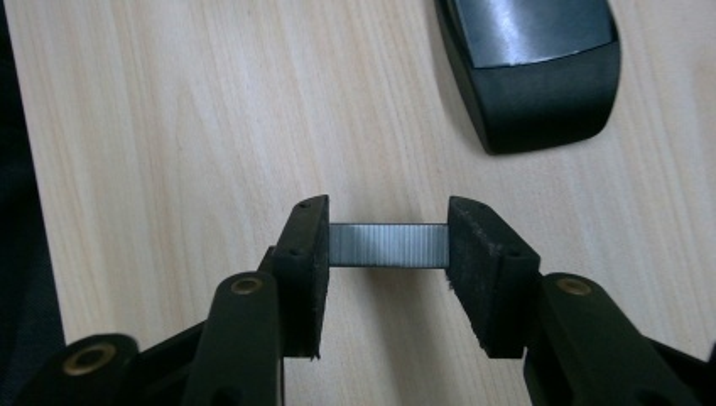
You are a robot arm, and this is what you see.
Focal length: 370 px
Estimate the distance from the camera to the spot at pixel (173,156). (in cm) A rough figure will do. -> approx. 14 cm
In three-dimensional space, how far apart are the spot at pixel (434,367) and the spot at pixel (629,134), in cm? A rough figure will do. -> approx. 10 cm
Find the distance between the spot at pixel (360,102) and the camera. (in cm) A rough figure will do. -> approx. 13 cm
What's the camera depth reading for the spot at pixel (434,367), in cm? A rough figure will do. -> approx. 12 cm
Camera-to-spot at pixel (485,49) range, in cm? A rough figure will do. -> approx. 11 cm
